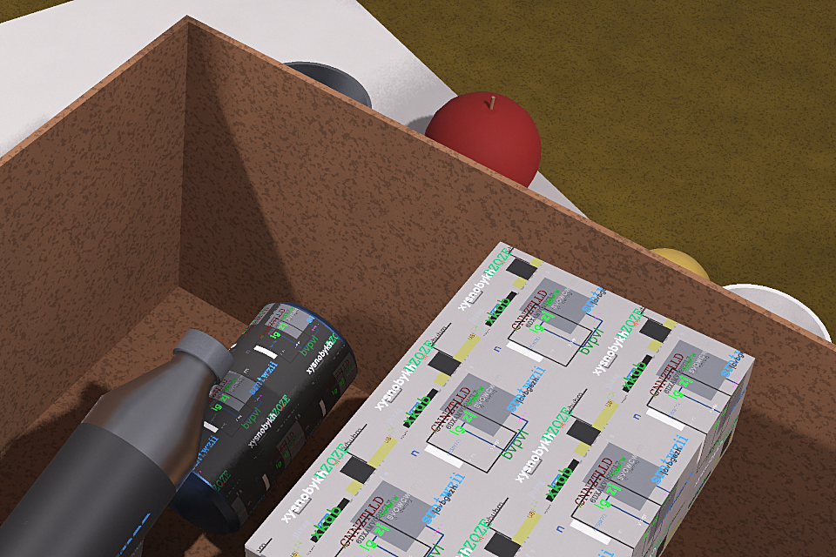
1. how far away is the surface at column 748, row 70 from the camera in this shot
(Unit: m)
2.739 m
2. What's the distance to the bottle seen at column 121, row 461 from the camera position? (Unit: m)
0.783 m
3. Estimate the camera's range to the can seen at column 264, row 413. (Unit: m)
0.864 m
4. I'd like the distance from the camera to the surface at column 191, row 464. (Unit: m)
0.811 m
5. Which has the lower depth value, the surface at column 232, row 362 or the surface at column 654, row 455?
The surface at column 654, row 455
